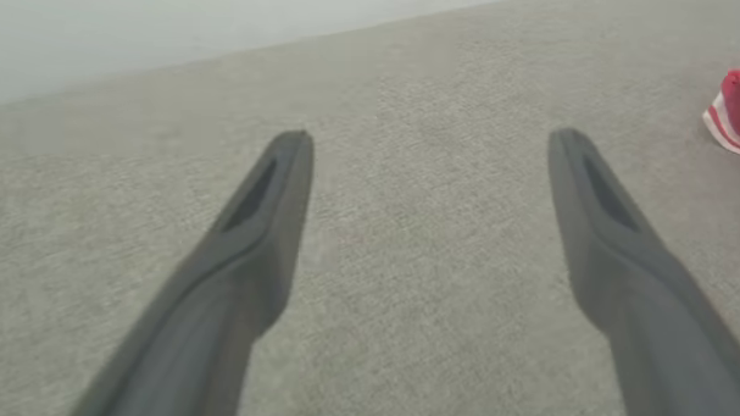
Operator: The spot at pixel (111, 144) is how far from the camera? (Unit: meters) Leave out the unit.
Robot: 0.312
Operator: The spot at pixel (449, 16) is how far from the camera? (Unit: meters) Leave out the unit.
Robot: 0.457
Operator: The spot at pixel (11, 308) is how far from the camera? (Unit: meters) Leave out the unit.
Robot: 0.230
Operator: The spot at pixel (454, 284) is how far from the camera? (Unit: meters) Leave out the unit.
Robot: 0.236
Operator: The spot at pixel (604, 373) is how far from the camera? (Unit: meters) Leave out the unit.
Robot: 0.207
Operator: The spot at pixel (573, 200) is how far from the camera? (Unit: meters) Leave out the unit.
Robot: 0.088
